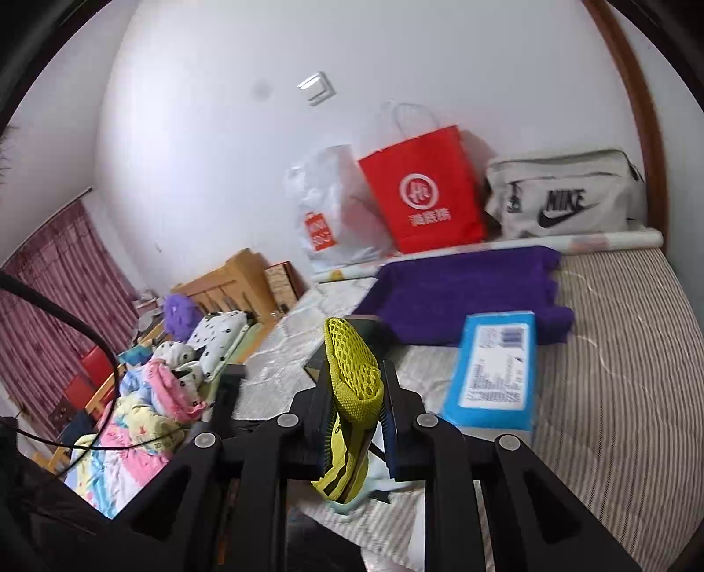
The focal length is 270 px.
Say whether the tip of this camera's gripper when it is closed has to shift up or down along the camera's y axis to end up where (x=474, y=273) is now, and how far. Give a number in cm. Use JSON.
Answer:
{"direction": "up", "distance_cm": 8.7}

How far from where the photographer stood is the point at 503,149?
0.502m

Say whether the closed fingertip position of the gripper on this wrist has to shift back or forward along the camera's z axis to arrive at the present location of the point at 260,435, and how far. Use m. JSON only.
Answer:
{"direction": "back", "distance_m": 0.060}

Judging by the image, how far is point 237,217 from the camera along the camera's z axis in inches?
42.47

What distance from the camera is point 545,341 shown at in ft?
0.952

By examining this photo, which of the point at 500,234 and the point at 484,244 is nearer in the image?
the point at 484,244

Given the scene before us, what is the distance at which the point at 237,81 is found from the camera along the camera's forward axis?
65.2 cm

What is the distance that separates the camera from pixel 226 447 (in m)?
0.068

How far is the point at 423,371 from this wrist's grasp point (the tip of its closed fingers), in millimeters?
264

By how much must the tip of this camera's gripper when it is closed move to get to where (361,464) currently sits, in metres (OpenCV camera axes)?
(0.000, 0.034, -0.028)

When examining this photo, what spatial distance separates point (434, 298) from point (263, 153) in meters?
0.766

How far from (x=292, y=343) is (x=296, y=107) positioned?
2.238ft

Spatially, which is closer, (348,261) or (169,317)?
(348,261)

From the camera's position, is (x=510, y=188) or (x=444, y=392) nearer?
(x=444, y=392)

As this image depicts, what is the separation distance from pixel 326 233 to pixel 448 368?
46.7 centimetres

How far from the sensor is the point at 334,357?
0.112 metres

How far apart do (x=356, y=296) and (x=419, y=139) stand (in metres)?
0.385

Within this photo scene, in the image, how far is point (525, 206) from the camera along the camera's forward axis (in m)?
0.439

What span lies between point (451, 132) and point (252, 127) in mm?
685

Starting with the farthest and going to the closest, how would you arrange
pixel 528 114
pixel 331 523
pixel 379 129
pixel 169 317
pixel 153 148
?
pixel 169 317 > pixel 153 148 > pixel 379 129 > pixel 528 114 > pixel 331 523

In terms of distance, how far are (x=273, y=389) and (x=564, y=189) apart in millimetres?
678

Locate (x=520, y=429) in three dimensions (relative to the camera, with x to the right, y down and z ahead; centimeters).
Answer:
(14.0, 11.1, 18.3)

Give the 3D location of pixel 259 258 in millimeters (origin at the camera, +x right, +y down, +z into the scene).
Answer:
(-443, -184, 1163)

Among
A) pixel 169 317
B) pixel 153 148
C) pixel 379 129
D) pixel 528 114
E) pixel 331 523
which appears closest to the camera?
pixel 331 523

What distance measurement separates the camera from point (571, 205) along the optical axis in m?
0.370

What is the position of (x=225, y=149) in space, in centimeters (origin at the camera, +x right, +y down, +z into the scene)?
(-53.1, -60.0, 86.9)
